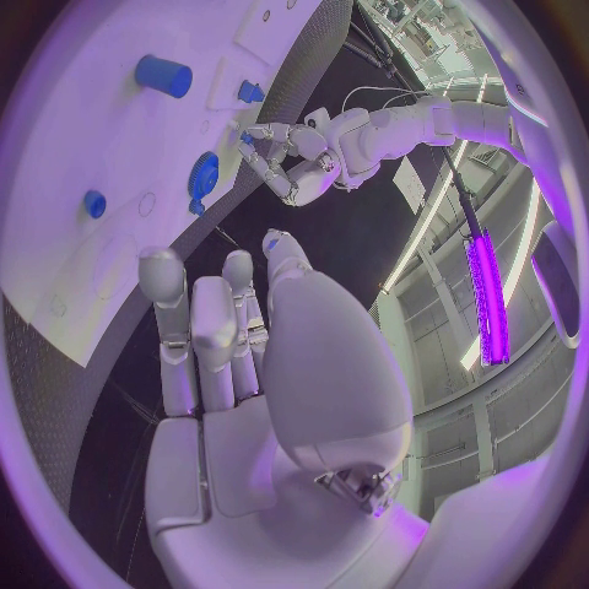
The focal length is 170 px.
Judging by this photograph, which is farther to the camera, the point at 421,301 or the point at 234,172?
the point at 421,301

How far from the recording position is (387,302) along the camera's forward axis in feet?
7.534

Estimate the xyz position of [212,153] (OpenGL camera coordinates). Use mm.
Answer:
(-108, 161, -193)

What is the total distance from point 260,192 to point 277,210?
141 millimetres

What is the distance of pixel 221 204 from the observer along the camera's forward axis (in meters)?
0.376

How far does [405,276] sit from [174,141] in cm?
333.0

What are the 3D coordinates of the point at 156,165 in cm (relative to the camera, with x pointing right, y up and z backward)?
(-13.2, 10.3, -11.6)

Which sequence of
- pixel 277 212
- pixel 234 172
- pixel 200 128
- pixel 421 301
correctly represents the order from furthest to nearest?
pixel 421 301 → pixel 277 212 → pixel 234 172 → pixel 200 128

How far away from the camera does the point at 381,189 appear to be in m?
0.908

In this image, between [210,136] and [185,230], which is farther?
[185,230]

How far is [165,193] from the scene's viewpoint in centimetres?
15.3

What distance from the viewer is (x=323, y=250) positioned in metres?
1.067

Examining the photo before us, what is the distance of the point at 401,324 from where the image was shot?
226.9cm

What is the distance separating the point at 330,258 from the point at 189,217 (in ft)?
3.143

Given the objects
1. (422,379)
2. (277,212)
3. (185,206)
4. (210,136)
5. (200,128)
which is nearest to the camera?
(200,128)

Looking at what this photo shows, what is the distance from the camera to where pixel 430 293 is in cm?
209.3

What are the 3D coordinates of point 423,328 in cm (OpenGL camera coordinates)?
(218.1, -44.7, -210.7)

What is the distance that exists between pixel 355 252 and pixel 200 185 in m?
1.049

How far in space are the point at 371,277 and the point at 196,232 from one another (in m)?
1.144

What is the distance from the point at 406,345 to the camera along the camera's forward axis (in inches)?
80.82

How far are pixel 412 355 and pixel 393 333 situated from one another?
0.578 m

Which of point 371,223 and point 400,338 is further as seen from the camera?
point 400,338

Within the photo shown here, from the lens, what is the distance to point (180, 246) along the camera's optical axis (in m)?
0.277
